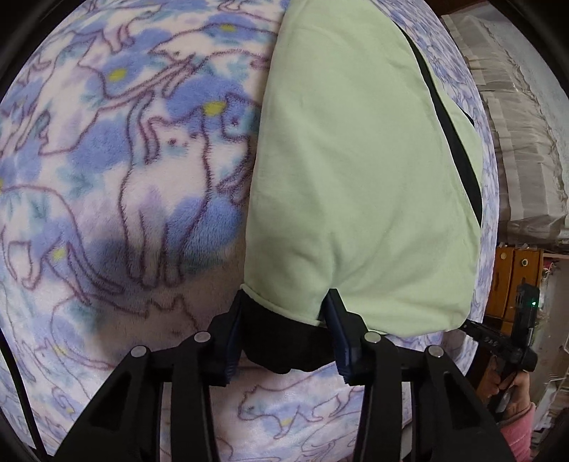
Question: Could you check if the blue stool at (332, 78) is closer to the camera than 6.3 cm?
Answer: No blue stool in this image

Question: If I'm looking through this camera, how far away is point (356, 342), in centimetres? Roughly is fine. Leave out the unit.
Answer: 8

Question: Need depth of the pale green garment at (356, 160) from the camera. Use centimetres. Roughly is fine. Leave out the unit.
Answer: 12

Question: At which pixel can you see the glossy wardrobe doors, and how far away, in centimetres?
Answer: No glossy wardrobe doors in view

